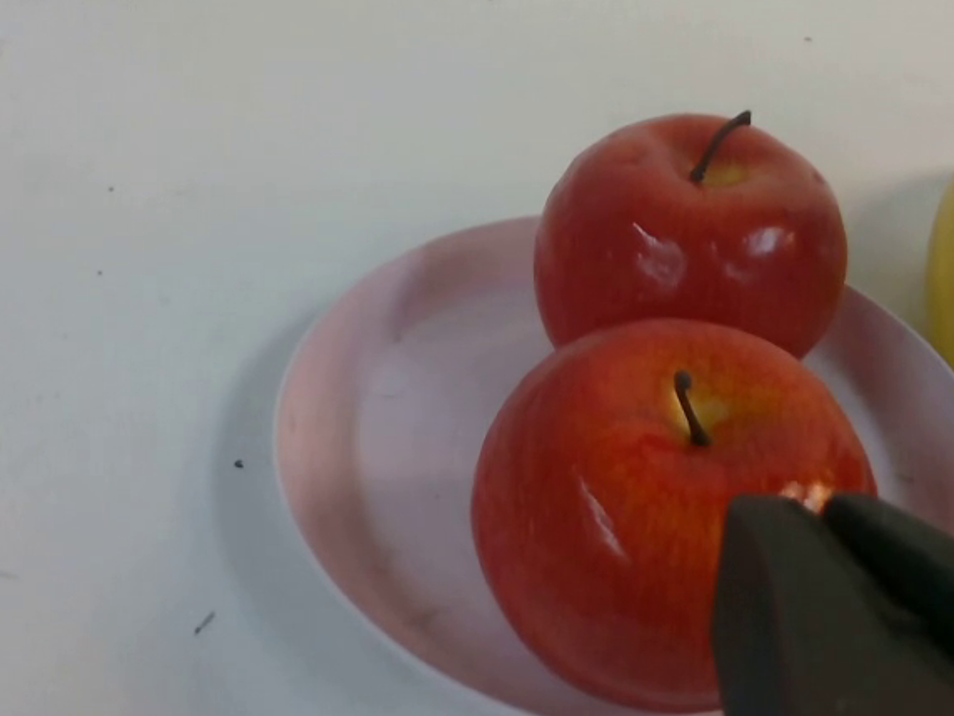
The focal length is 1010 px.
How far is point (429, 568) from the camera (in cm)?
25.3
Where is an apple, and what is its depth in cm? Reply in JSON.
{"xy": [617, 454], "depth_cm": 18.2}
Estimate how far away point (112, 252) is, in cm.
34.7
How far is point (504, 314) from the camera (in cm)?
32.3
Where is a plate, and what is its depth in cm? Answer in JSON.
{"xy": [399, 379], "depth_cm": 30.1}
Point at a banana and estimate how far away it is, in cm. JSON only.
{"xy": [941, 276], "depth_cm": 31.1}
